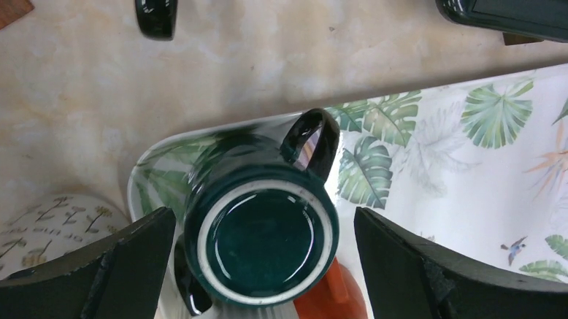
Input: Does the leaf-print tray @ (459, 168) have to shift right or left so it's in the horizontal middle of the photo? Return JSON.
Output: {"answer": "left"}
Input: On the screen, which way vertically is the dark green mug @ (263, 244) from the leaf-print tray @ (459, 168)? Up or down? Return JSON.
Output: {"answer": "down"}
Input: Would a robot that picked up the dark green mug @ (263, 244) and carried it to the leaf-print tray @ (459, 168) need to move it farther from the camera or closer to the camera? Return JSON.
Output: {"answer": "farther"}
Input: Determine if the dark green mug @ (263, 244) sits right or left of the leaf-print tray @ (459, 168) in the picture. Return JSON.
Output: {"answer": "left"}
